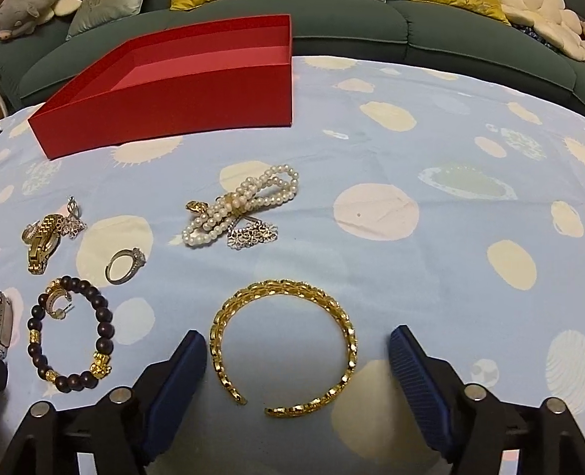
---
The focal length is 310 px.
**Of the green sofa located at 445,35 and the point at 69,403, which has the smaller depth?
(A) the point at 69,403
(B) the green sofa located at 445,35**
A

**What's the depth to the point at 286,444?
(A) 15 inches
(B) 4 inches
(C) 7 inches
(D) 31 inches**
B

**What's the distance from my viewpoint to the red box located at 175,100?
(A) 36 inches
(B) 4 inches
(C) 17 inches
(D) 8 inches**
D

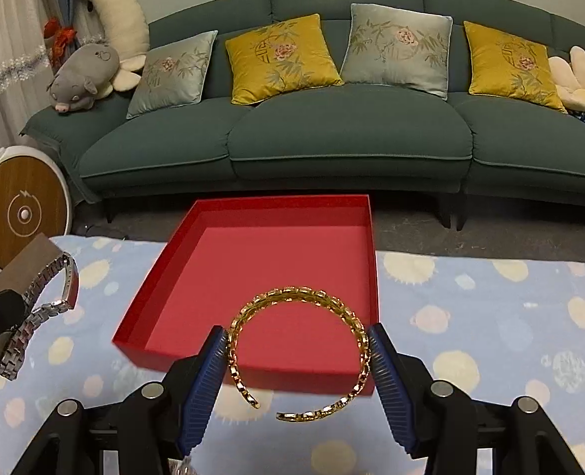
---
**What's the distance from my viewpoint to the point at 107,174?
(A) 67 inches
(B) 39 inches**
B

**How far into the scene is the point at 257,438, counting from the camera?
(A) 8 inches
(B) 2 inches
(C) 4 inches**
A

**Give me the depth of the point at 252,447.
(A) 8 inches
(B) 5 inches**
A

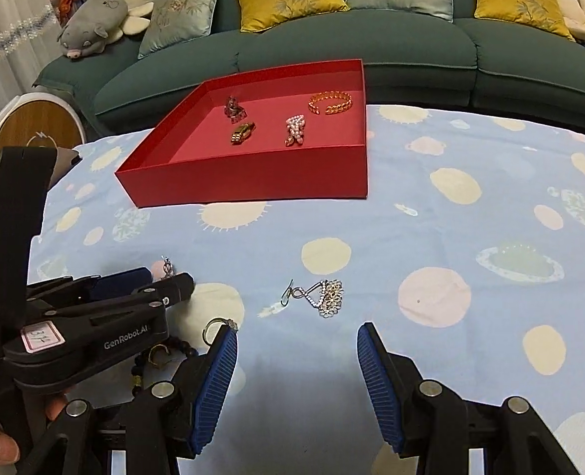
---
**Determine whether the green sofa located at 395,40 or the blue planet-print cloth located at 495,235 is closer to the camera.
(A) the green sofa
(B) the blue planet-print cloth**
B

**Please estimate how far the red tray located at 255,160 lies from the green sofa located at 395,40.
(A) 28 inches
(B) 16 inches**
A

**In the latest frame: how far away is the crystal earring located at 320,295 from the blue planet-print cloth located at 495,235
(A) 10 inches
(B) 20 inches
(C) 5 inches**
C

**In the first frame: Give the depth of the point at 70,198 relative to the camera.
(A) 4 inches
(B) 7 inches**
B

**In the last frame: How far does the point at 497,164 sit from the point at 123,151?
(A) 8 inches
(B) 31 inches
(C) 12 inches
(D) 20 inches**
D

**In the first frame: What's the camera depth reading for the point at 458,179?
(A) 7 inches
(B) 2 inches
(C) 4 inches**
A

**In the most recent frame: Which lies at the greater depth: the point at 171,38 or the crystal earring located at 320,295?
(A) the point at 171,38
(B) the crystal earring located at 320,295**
A

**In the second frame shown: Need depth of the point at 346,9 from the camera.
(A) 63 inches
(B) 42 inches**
B

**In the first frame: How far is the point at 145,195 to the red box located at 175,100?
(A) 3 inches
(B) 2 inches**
A

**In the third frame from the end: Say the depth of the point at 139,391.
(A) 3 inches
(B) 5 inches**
A

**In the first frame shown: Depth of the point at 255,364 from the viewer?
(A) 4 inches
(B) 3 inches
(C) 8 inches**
A

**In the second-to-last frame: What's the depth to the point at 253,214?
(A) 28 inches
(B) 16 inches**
B

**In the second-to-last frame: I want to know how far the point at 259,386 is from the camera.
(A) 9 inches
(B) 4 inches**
A

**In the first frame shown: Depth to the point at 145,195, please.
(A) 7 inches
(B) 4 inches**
A

